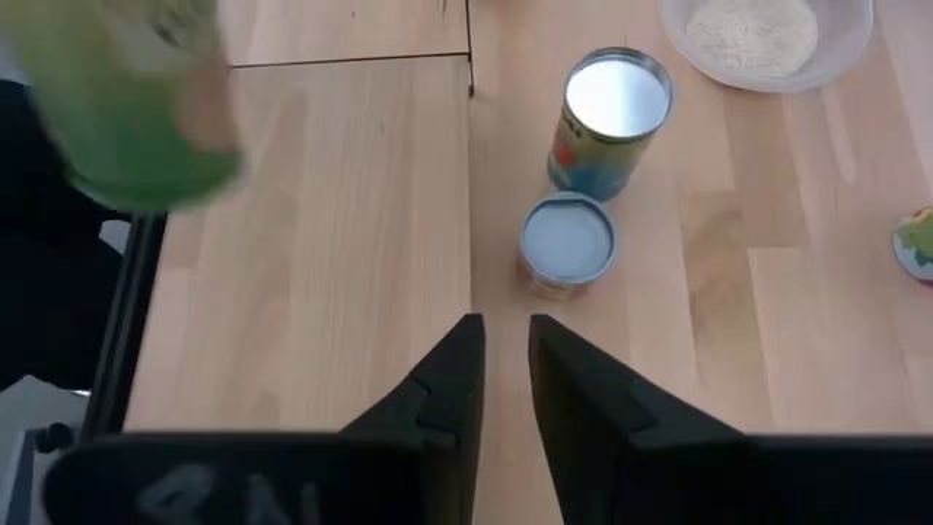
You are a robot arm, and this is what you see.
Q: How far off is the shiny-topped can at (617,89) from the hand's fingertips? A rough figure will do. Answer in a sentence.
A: The separation between the fingertips and the shiny-topped can at (617,89) measures 243 mm.
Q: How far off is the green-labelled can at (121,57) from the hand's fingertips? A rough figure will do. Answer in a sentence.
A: The separation between the fingertips and the green-labelled can at (121,57) measures 158 mm.
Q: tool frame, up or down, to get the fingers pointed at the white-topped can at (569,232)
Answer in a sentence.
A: To aim directly at the white-topped can at (569,232), the end effector must shift, in its own frame, down.
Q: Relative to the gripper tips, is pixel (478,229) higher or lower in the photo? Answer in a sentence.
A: Pixel (478,229) is higher in the photo.
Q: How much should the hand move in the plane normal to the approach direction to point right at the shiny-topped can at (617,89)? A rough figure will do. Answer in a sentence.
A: To center the shiny-topped can at (617,89) on the tool axis, the gripper moves 85 mm to the right and 53 mm up.
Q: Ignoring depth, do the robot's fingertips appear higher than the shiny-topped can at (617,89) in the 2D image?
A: No.
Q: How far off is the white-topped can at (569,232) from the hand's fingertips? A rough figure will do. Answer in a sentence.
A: The separation between the fingertips and the white-topped can at (569,232) measures 217 mm.
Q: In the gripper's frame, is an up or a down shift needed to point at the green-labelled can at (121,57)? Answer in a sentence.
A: In gripper coordinates, pointing straight at the green-labelled can at (121,57) requires the gripper to move up.
